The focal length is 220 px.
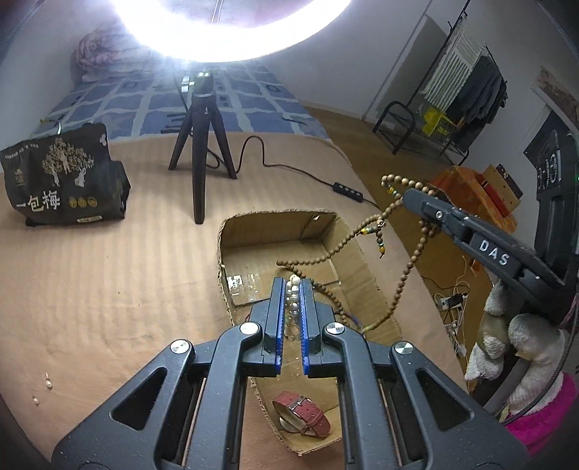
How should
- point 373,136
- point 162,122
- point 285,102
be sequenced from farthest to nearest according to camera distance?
point 373,136
point 285,102
point 162,122

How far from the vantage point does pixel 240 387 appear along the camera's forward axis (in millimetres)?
54

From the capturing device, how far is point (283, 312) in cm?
9.4

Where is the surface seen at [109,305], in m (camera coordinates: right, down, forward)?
(-0.215, 0.092, 0.187)

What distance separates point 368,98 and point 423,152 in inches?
33.82

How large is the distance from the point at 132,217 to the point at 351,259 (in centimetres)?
32.0

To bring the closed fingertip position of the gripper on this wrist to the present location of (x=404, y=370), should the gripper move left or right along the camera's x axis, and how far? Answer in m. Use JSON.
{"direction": "right", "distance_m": 0.035}

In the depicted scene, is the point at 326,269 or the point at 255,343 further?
the point at 326,269

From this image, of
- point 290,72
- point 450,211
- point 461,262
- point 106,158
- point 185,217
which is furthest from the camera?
point 290,72

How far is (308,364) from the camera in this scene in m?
0.07

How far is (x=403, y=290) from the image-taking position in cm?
35.2

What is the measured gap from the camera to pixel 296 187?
419mm

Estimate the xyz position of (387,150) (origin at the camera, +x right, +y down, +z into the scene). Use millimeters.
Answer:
(786, -627, 1605)

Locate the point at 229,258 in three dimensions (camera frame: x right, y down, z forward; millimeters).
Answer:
(-78, 38, 275)

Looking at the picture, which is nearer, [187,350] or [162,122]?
[187,350]

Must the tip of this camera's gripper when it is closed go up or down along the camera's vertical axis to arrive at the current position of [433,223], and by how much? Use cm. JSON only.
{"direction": "up", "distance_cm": 3.8}

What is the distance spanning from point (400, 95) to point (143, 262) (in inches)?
94.07

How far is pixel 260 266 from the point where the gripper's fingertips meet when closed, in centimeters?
15.9

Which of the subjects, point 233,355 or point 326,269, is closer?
point 233,355

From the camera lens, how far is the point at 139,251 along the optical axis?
24.3 cm

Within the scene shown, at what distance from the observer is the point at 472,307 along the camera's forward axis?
0.87 metres

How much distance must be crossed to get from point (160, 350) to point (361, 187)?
0.50m

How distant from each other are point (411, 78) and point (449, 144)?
825mm

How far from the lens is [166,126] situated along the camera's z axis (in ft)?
1.43

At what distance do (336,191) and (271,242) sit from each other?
0.681ft

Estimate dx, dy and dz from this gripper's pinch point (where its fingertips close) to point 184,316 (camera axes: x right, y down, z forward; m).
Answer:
(-0.120, 0.067, 0.089)

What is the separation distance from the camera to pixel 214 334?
8.65 inches
